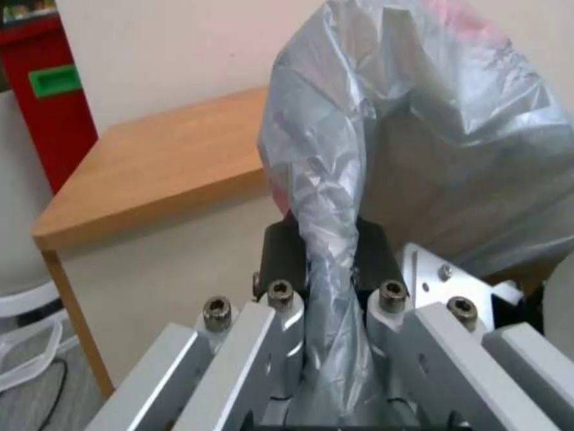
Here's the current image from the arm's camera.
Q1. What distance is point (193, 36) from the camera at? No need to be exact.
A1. 23 in

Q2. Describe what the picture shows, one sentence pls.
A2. A shiny grey plastic bag is bunched between metal gripper fingers, with a wood-topped cabinet behind it and a red object with a green patch at the upper left.

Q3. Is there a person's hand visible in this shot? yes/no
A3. No, no hand visible.

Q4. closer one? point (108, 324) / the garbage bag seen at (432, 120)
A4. the garbage bag seen at (432, 120)

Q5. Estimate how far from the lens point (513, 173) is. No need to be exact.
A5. 5 in

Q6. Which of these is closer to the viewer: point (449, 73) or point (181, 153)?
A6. point (449, 73)

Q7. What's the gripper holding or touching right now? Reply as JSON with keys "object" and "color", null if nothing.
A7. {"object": "plastic bag", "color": "silver-grey"}

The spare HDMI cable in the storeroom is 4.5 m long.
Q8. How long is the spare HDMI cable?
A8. The spare HDMI cable is 4.5 m long.

